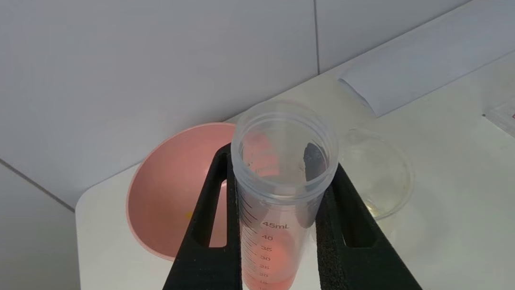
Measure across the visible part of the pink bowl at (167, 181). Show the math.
Physical size ~ 13.4 cm
Edge pixels: (141, 244), (198, 125)
Size in the image = sqrt((198 - 141)**2 + (244 - 125)**2) = 132 px
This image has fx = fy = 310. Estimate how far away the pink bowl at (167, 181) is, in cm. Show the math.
Depth = focal length * physical size / size in the image = 310 * 13.4 / 132 = 31.5 cm
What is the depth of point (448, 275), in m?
0.267
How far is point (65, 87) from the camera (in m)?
0.309
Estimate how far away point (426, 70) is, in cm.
40.0
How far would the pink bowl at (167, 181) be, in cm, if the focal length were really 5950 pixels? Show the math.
Depth = focal length * physical size / size in the image = 5950 * 13.4 / 132 = 604.0 cm
